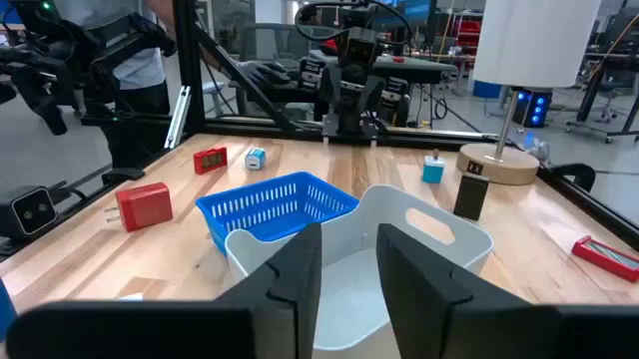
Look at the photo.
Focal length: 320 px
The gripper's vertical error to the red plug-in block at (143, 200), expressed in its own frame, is 103 mm down.
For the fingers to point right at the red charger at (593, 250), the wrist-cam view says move down.
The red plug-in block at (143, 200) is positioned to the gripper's left.
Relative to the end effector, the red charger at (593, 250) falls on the right.
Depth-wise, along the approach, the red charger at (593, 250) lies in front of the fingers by 234 mm.
